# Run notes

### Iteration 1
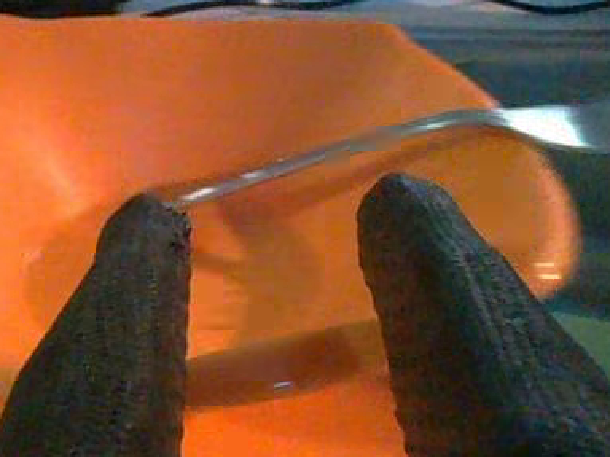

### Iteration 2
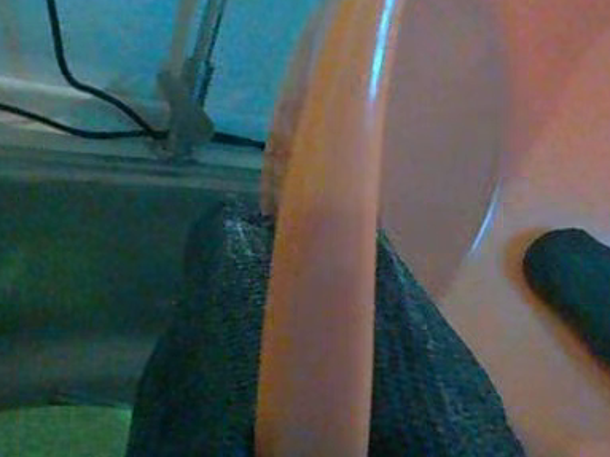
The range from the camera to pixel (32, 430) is 451 millimetres.

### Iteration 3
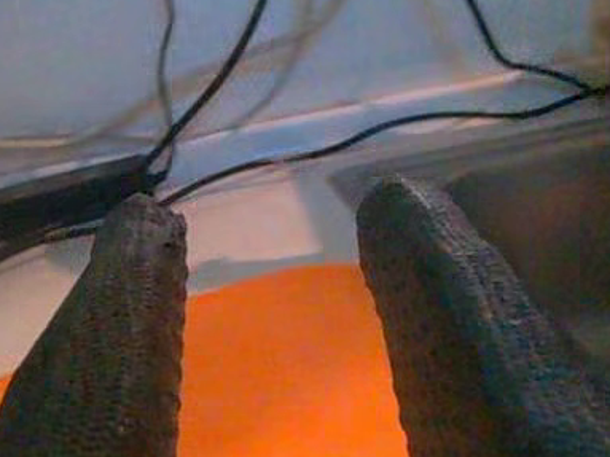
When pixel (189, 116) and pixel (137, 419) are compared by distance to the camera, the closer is pixel (137, 419).
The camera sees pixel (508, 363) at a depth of 65 millimetres.
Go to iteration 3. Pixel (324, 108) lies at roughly 562 millimetres from the camera.
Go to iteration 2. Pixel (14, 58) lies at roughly 496 millimetres from the camera.
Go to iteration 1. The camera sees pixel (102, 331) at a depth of 67 millimetres.
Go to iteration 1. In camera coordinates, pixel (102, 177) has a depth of 227 millimetres.
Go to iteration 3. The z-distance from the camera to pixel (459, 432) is 70 millimetres.
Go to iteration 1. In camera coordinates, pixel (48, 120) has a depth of 219 millimetres.
